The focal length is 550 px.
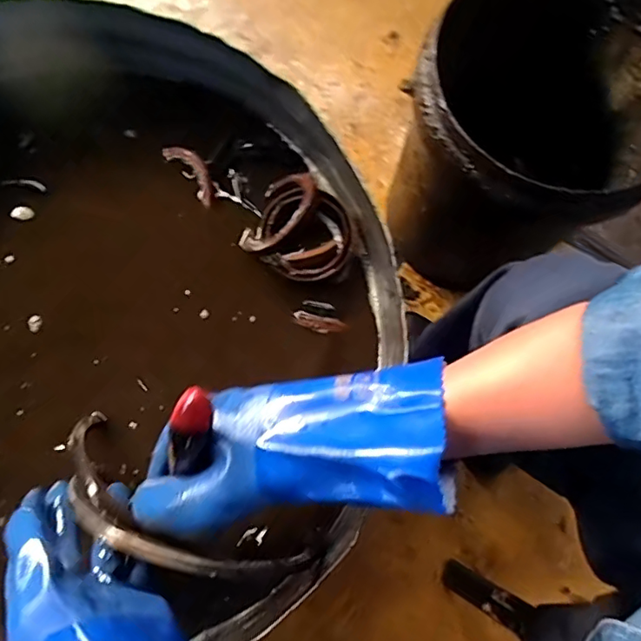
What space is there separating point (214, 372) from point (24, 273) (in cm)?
19.8

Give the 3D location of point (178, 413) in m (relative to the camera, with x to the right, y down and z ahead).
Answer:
(-0.082, 0.053, 0.318)

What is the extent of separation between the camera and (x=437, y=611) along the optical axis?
0.734 m

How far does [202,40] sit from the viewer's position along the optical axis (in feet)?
1.581

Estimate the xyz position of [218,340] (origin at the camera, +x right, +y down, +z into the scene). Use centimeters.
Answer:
(-9.1, 1.8, 49.2)

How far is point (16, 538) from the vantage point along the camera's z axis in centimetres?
32.7

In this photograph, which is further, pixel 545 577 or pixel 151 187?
pixel 545 577

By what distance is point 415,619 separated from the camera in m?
0.730

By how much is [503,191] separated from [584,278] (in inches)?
7.20

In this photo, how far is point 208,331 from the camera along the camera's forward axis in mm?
494

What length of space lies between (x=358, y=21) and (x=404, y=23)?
0.082 m

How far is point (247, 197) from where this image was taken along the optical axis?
0.531 metres

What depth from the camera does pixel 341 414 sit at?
13.01 inches

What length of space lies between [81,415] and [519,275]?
376mm

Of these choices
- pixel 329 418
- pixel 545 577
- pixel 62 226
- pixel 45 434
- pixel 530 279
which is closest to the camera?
pixel 329 418

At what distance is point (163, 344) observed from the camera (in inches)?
19.25

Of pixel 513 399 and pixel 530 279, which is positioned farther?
pixel 530 279

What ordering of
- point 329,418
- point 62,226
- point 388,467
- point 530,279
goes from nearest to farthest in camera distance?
point 388,467, point 329,418, point 530,279, point 62,226

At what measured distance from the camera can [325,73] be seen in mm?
872

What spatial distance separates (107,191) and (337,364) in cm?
27.6

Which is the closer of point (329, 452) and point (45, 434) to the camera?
point (329, 452)

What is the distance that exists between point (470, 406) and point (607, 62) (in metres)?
0.499

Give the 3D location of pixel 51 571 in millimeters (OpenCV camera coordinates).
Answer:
(-150, 140, 307)
